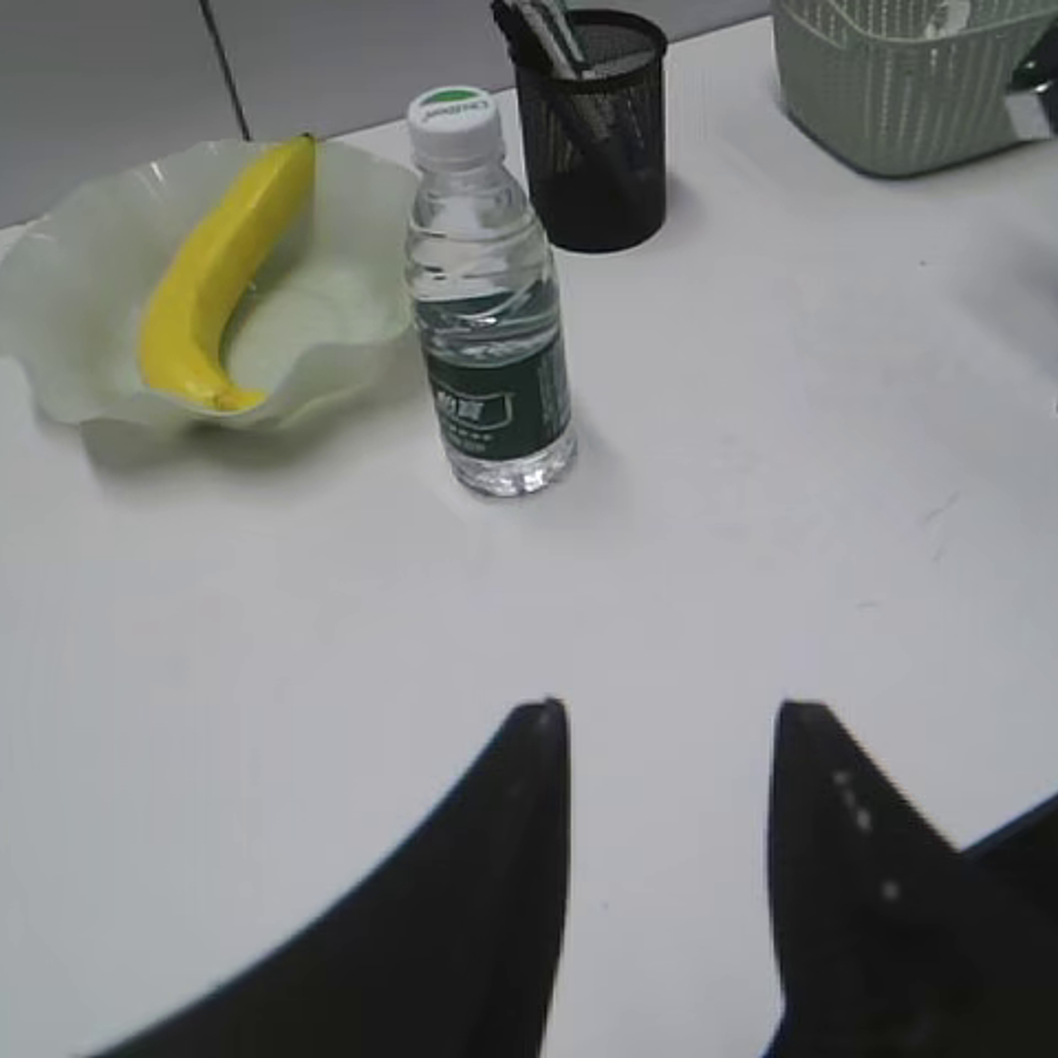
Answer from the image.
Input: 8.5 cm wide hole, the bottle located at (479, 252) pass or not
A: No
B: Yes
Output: B
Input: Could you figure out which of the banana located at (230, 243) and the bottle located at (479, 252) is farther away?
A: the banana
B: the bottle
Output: A
